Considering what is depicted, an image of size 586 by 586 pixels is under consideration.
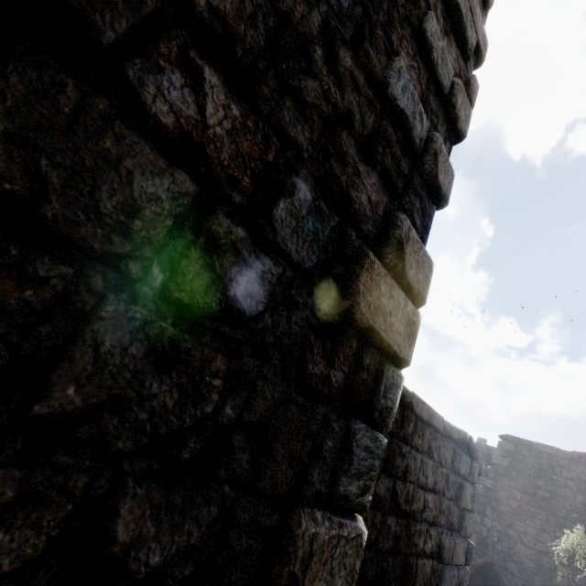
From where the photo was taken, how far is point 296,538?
42.8 inches

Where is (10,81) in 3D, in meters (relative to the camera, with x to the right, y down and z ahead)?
(-0.64, -0.48, 0.66)

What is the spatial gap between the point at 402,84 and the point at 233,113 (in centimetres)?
134

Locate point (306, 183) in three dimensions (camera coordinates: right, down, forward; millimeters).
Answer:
(58, -478, 1281)

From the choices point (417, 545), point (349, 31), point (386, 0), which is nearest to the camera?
point (349, 31)

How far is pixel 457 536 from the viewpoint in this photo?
5016 mm

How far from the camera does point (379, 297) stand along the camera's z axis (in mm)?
1522

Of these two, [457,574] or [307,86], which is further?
[457,574]

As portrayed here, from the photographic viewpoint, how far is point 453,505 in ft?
16.3

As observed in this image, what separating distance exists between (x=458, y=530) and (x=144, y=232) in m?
6.83

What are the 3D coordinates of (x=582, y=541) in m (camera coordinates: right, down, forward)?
(8.77, 7.52, 8.87)

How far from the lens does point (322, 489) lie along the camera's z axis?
4.19 ft

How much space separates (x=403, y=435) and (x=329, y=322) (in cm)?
341

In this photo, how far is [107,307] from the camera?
2.52 ft

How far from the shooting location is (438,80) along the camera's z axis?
224 centimetres

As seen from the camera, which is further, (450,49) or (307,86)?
(450,49)

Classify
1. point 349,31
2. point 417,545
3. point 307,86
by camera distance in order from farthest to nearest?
point 417,545 > point 349,31 > point 307,86

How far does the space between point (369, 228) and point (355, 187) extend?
23 centimetres

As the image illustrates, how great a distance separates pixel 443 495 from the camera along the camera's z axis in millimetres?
4711

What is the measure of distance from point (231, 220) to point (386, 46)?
168cm

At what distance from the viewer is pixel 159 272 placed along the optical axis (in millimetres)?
859

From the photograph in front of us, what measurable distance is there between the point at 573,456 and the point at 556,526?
315cm

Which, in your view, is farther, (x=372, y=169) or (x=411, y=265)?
(x=411, y=265)
